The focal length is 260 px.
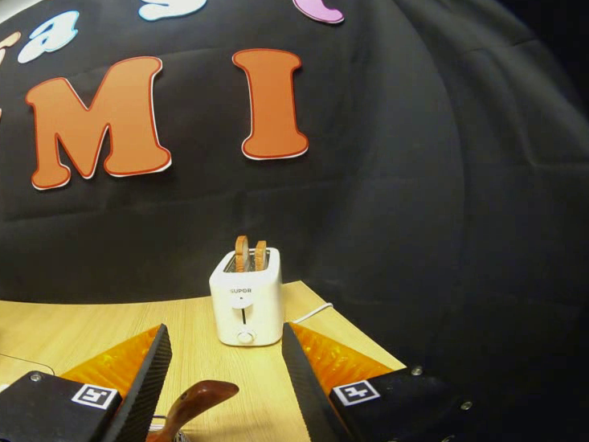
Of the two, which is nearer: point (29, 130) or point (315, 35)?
point (29, 130)

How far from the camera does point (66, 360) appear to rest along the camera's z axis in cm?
33.0

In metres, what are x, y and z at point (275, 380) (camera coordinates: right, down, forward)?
(-0.010, 0.320, 0.380)

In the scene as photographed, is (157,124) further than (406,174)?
No

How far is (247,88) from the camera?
0.57 meters

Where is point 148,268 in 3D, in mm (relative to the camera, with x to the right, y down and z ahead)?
(-386, 150, 605)

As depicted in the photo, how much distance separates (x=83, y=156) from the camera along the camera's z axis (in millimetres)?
461

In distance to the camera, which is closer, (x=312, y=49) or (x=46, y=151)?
(x=46, y=151)

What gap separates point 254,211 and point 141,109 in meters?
0.42

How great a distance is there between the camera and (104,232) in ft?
1.75

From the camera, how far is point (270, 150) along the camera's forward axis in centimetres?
63.2

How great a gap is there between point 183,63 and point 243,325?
28.38 inches

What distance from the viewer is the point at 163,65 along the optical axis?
480 mm

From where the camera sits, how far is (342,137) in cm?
70.3

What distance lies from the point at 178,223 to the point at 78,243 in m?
0.30

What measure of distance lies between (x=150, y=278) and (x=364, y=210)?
0.65 m

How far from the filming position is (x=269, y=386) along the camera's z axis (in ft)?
1.19

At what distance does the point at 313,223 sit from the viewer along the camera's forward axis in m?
0.75

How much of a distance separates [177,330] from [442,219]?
2.511 feet

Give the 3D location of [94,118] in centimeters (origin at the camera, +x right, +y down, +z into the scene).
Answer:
(-47.3, -29.7, 44.7)

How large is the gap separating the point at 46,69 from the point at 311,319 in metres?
1.09
